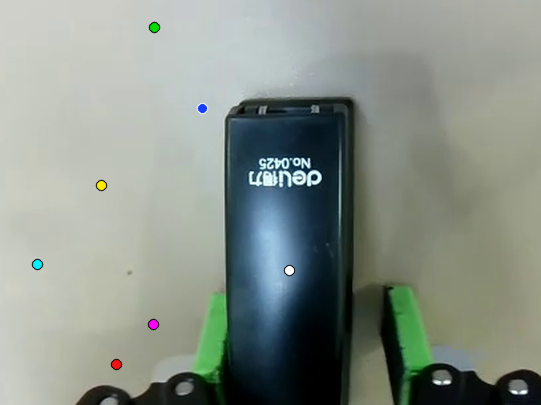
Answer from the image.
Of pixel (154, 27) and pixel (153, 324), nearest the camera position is pixel (154, 27).
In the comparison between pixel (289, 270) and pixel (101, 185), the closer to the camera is pixel (289, 270).
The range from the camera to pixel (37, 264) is 7 inches.
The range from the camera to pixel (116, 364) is 7 inches.
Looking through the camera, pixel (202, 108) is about 6 inches away.
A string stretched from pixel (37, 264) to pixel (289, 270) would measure 4 inches.
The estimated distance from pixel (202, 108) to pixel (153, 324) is 3 inches.
